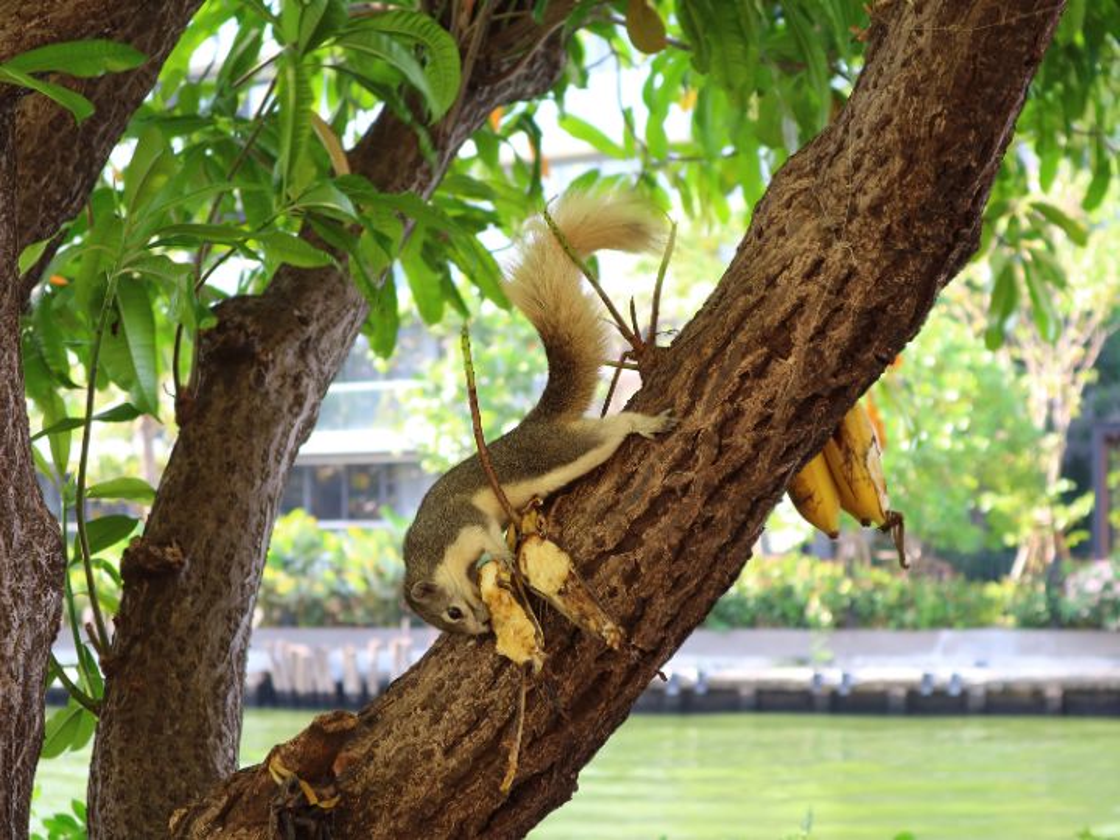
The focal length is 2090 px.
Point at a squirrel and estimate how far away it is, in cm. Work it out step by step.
Location: (545, 428)
Edge pixels: (439, 627), (626, 195)
Size in the image = √((626 - 439)² + (627 - 195)²) = 471 px
True size ≈ 29.4 cm
Depth = focal length · true size / size in the image = 2090 · 29.4 / 471 = 130.5 cm
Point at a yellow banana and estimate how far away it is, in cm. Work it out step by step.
Location: (862, 475)
Edge pixels: (845, 414), (903, 567)
Size in the image = √((903 - 845)² + (567 - 414)²) = 164 px
True size ≈ 10.0 cm
Depth = focal length · true size / size in the image = 2090 · 10.0 / 164 = 127.4 cm
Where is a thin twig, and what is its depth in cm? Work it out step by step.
Location: (81, 472)
Edge pixels: (100, 652), (112, 276)
Size in the image = √((112 - 100)² + (652 - 276)²) = 376 px
True size ≈ 26.9 cm
Depth = focal length · true size / size in the image = 2090 · 26.9 / 376 = 149.5 cm
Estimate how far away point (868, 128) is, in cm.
115.9
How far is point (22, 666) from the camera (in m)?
1.276
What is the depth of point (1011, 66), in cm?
111.8
